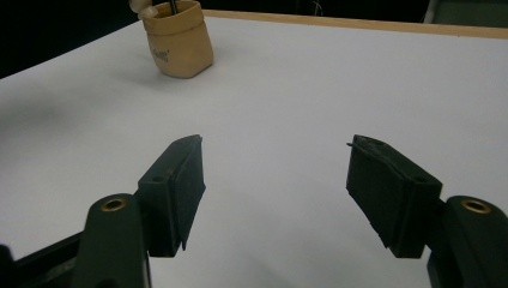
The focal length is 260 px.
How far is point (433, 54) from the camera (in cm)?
29.2
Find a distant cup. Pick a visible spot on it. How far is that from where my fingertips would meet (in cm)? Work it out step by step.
Where the fingertips would meet: at (274, 159), depth ≈ 11.2 cm
Distant cup: at (179, 40), depth ≈ 30.7 cm
Forward = object depth - fingertip depth = 30.7 - 11.2 = 19.5 cm
Right of the fingertips ≈ -9.7 cm
Down from the fingertips ≈ -12.9 cm
Straight-line distance = √(forward² + right² + down²) = √(19.5² + (-9.7)² + (-12.9)²) = 25.3 cm
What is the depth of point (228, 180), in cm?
20.0
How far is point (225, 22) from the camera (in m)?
0.488
